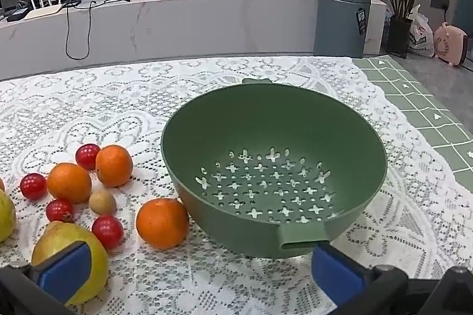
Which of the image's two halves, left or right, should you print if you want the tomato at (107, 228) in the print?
Left
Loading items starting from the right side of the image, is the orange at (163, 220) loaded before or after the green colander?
After
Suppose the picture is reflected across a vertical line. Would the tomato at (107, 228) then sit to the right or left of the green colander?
Right
